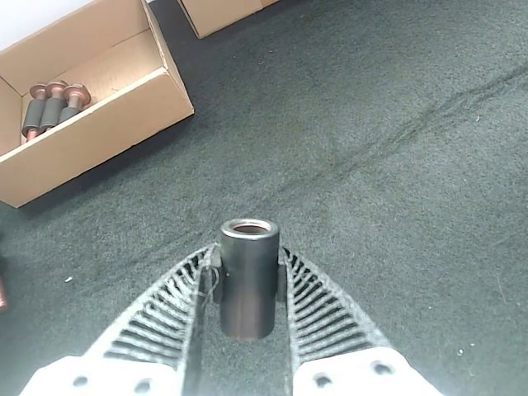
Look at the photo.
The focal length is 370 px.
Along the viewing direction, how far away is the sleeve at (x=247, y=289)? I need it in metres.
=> 0.120 m.
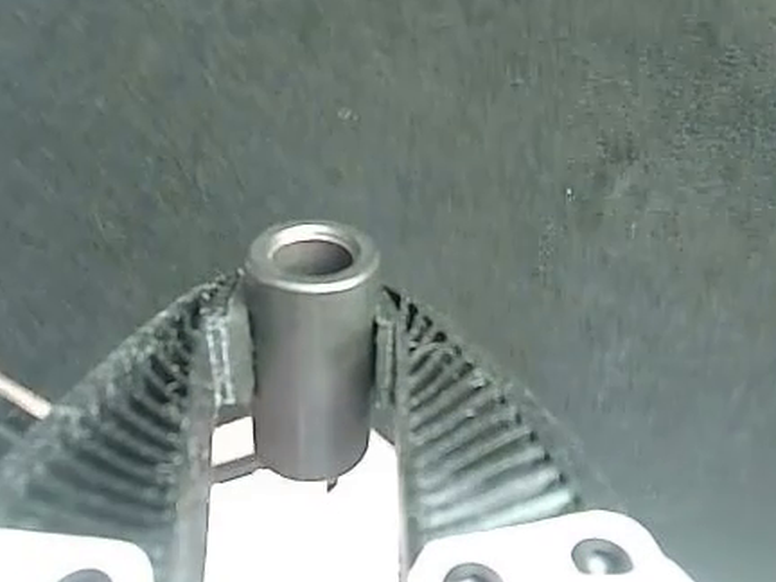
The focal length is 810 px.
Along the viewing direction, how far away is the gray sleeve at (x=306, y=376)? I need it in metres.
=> 0.123 m.
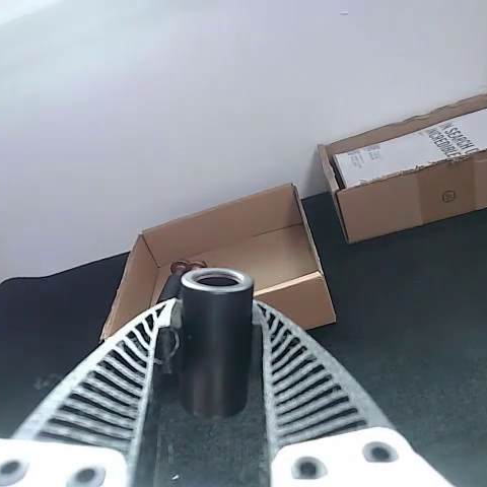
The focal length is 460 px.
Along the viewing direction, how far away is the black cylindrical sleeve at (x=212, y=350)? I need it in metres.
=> 0.120 m.
